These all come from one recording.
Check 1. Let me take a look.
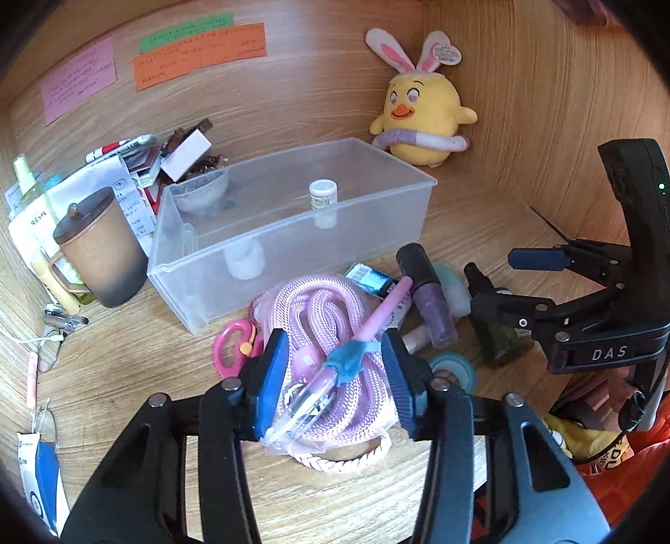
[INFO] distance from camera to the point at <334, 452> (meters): 0.133
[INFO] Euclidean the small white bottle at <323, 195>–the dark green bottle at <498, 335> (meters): 0.204
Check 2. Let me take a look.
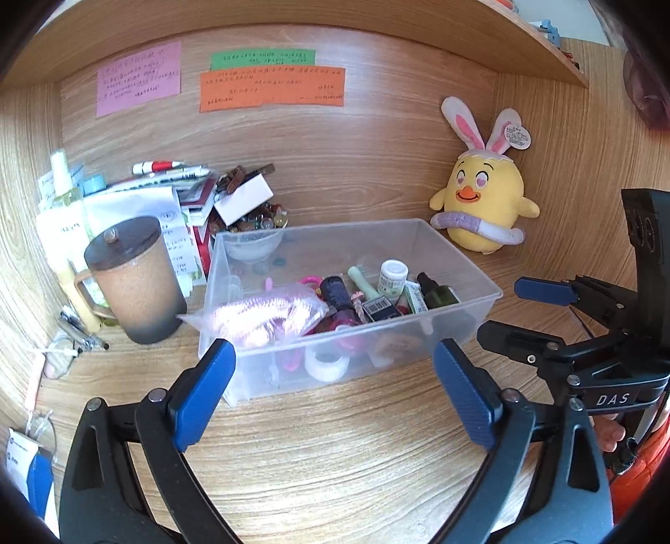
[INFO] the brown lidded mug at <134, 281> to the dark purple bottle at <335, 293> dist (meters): 0.194
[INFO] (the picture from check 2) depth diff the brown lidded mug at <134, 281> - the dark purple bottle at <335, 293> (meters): -0.079
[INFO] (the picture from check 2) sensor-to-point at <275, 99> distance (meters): 0.296
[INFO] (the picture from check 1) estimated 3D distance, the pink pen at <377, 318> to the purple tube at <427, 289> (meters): 0.050
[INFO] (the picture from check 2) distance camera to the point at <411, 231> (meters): 0.328
